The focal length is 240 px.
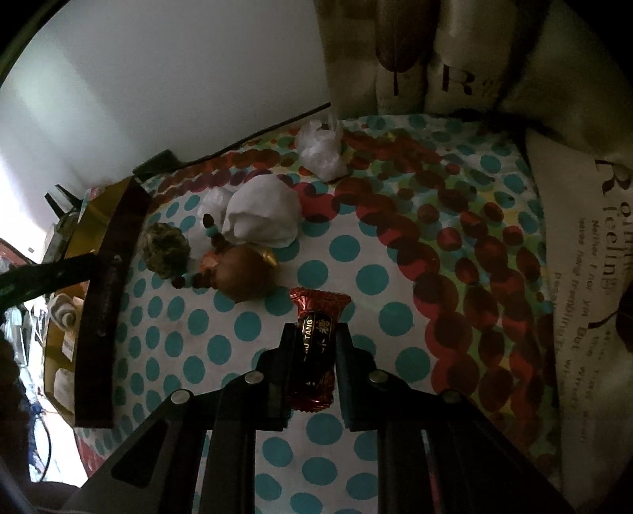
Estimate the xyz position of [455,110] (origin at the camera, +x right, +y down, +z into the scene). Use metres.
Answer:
(0.170, -0.192, 0.213)

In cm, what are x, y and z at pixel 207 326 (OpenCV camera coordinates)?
(-9.2, 4.9, 19.0)

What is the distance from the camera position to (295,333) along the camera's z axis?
106mm

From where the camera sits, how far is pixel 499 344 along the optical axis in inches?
5.17

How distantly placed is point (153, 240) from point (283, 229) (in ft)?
0.391

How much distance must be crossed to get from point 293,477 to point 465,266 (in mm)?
201

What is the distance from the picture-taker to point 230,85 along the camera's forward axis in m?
0.226

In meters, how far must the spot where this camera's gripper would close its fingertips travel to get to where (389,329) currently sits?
0.057

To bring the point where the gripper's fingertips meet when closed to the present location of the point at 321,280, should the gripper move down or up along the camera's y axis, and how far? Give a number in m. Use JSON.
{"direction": "up", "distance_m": 0.028}

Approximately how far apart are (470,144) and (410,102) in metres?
0.086

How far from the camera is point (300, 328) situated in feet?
0.365

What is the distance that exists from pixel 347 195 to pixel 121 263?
279 mm

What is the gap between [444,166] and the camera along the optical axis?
0.674ft

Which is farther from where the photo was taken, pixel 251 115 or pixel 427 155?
pixel 251 115

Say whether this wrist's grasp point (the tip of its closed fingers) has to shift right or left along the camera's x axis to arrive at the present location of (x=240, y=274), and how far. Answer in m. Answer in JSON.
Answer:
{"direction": "left", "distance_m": 0.053}

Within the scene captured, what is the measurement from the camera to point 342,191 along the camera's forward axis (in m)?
0.217

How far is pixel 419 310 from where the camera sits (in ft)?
0.516

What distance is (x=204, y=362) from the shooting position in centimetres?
17.6

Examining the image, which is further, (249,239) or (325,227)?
(325,227)

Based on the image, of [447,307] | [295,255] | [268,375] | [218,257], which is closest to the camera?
[268,375]

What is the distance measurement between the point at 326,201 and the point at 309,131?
0.267 ft

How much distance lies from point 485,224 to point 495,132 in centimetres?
15.7

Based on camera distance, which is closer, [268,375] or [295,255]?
[268,375]

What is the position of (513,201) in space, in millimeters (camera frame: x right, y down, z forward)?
(192, -66, 171)

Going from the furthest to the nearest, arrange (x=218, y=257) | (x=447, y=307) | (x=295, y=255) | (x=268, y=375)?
(x=295, y=255) → (x=218, y=257) → (x=447, y=307) → (x=268, y=375)

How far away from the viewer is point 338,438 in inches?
5.24

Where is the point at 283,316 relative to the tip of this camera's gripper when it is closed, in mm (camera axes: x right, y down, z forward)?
(-25, -1, 50)
